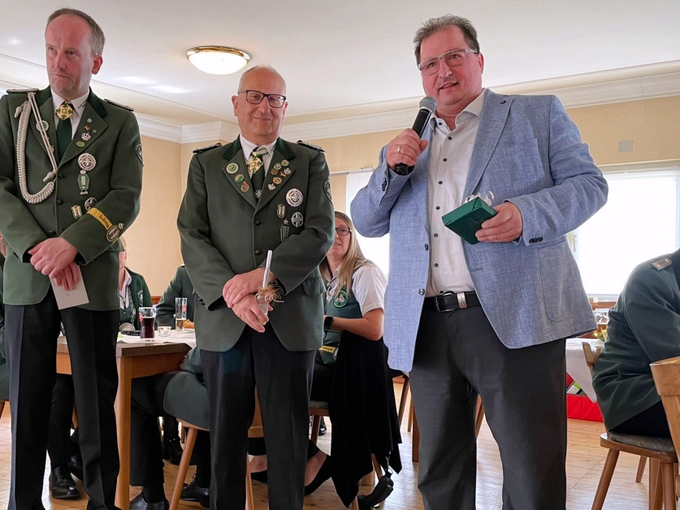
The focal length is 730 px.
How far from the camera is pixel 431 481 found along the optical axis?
167 centimetres

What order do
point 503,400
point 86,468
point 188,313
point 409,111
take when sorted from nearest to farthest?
point 503,400
point 86,468
point 188,313
point 409,111

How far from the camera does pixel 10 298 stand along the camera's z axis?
183 cm

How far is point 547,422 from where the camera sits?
61.2 inches

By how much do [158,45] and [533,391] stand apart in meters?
4.27

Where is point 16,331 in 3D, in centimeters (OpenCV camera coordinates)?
(-82, 19, 181)

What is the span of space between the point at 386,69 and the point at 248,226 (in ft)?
13.0

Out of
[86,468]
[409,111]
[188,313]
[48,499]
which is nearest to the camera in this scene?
[86,468]

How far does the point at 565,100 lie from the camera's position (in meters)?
6.43

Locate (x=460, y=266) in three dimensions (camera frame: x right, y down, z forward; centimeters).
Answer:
(27, 3, 163)

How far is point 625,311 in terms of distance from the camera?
7.84 ft

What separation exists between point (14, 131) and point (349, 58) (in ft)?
12.6

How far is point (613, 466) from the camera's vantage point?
2.50m

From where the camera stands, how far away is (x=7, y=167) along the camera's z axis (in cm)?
190

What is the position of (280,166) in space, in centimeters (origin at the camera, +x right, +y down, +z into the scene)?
(-17, -26, 214)

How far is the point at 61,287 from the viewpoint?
180 cm

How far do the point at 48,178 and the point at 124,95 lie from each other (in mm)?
4916

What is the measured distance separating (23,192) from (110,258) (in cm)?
28

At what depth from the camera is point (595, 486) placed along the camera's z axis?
11.3ft

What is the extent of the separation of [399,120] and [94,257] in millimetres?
5734

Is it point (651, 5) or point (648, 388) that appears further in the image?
point (651, 5)

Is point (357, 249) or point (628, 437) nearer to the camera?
point (628, 437)

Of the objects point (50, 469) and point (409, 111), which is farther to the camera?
point (409, 111)
